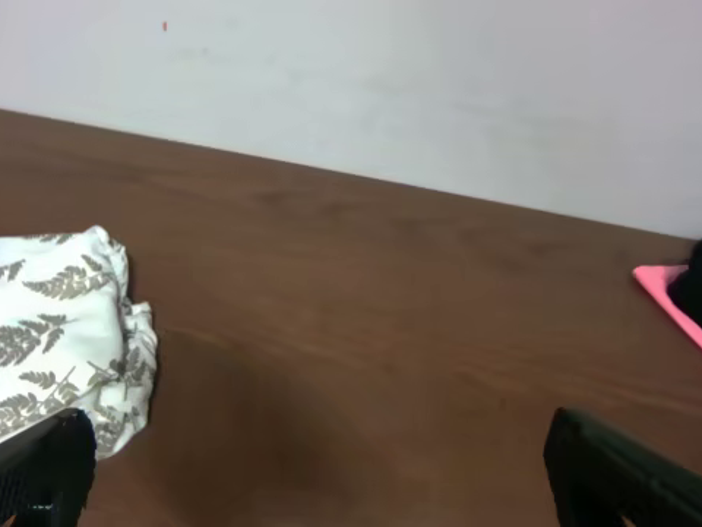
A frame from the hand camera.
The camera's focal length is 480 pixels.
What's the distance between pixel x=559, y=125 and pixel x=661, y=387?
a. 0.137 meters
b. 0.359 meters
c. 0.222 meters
b
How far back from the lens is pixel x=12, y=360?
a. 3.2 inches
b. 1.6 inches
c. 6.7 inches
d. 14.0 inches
d
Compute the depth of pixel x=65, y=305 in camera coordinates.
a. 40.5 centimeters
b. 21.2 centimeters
a
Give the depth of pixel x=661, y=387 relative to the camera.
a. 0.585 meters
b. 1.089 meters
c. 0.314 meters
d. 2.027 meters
a
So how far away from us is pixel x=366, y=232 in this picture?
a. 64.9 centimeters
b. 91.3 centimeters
a
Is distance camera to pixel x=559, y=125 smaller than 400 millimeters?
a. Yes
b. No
b
